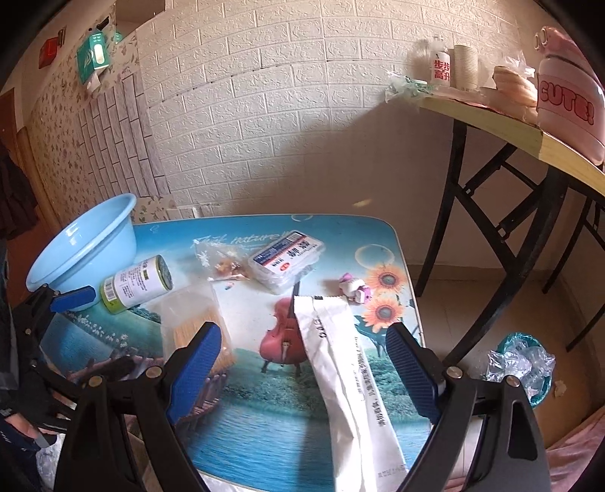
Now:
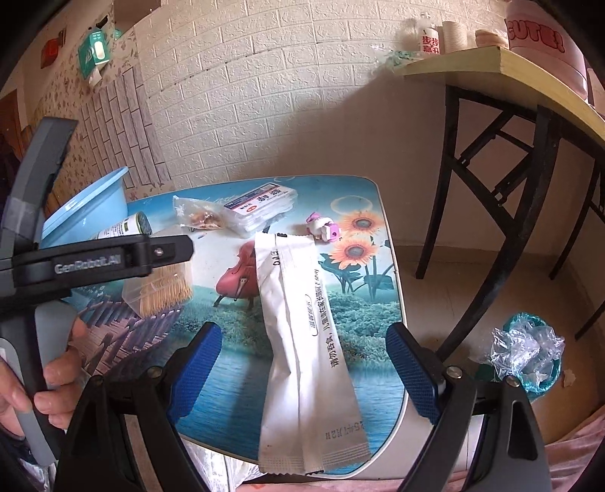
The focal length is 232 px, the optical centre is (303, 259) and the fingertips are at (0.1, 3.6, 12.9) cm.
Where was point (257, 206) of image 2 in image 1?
[290, 264]
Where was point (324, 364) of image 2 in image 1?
[373, 423]
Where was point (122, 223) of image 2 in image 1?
[140, 270]
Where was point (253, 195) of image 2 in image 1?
[282, 246]
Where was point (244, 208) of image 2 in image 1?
[277, 266]
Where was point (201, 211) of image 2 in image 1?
[227, 261]
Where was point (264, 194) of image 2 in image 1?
[293, 247]
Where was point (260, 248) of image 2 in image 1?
[301, 314]
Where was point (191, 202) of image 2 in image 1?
[214, 248]
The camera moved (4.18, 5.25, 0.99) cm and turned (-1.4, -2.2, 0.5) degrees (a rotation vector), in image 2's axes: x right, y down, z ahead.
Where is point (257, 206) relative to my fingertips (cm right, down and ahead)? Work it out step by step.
Same point in image 1: (290, 264)
Lens distortion: small
With the camera's turn undone = (290, 264) rotated by (1.4, 2.2, -0.5) degrees = (299, 258)
Shift in y = 258 - 206 = 52 px
Pixels from centre = 258 - 259 = -1 px
Depth = (focal length * move down - pixels from centre * move ahead) / shift = (232 * 5.25 - (-1) * 0.99) / 52 = (1218 - (-0.99)) / 52 = 1218.99 / 52 = 23.4 cm
Right of the camera ~ -4.8 cm
Down from the camera ~ -5.6 cm
From the fingertips = (right, down, depth) - fingertips = (-4.8, -5.6, 23.4) - (0.1, 3.6, 12.9) = (-4.9, -9.2, 10.5) cm
Between the fingers? no
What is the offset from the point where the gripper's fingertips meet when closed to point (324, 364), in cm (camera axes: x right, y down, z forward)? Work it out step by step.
Same point in image 1: (373, 423)
Lens distortion: too large to triangulate
Depth ~ 10.9 cm
Right of the camera ~ 1.1 cm
Down from the camera ~ 5.3 cm
From the fingertips = (right, down, depth) - fingertips = (1.1, 5.3, 10.9) - (0.1, 3.6, 12.9) = (1.0, 1.7, -2.0) cm
Between the fingers? maybe
